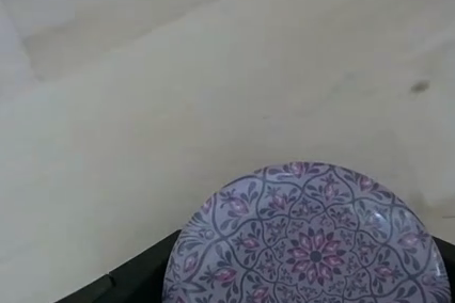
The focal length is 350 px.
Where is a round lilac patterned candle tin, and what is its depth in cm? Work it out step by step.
Location: (308, 283)
Endpoints: (169, 265), (442, 265)
Size in the image = 442 - 169 = 273 px
Physical size ~ 5.8 cm
Distance = focal length * physical size / size in the image = 350 * 5.8 / 273 = 7.4 cm
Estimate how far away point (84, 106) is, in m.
0.116
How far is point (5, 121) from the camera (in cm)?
11.5
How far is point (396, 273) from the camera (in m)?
0.071
